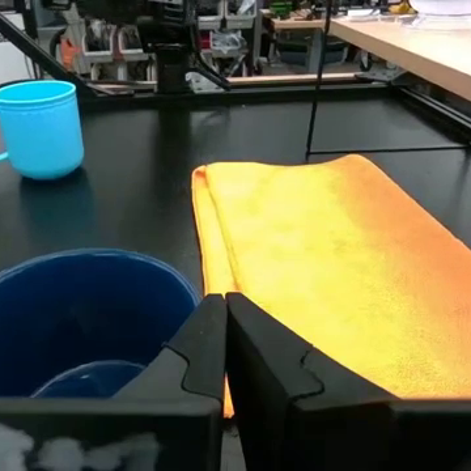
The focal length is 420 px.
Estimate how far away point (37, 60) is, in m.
0.69
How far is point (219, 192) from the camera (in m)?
0.41
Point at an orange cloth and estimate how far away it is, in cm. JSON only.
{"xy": [323, 242], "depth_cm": 34.8}
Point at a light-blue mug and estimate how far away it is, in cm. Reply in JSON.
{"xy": [35, 110], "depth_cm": 42.7}
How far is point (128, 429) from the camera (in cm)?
3.4
